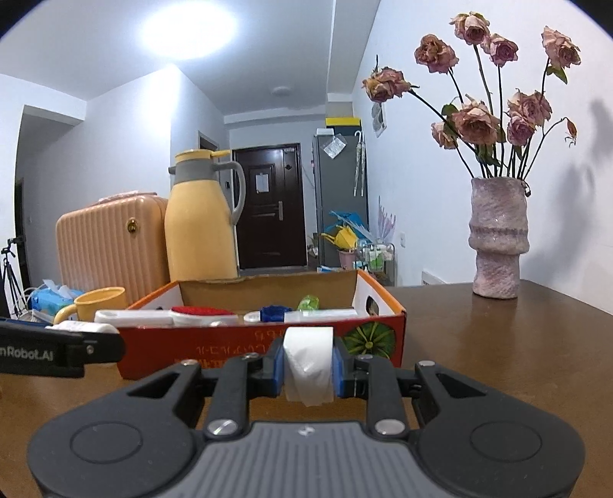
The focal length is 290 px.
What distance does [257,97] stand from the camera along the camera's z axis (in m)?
3.586

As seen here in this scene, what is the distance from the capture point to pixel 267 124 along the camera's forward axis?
4365mm

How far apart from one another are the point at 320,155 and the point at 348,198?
563 millimetres

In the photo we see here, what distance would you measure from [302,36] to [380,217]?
6.610 feet

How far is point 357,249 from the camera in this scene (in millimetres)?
2222

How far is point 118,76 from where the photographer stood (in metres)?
2.050

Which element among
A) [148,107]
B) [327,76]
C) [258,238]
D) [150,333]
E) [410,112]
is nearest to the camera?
[150,333]

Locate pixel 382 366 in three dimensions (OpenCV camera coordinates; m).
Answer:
(0.025, 0.030, 0.091)

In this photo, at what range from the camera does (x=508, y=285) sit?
0.467 meters

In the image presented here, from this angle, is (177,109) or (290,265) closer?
(177,109)

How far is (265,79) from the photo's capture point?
3.012 meters

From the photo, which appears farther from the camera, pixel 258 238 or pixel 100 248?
pixel 258 238

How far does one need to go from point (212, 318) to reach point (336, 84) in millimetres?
3635

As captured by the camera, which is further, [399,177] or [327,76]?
[327,76]

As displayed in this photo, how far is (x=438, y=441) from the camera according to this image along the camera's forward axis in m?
0.048

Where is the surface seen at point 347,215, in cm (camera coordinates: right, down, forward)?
(38.2, -59.4, 270.3)

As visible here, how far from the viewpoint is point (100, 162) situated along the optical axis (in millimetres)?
2427

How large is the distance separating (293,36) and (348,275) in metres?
2.867

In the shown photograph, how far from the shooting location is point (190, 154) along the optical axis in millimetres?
476

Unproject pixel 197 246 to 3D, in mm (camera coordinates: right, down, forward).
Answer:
(-202, -55, 495)

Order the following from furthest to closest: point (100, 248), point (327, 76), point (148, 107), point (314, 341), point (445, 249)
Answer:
point (327, 76) → point (148, 107) → point (445, 249) → point (100, 248) → point (314, 341)

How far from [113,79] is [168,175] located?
154.3 centimetres

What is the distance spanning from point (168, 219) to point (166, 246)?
0.178 feet
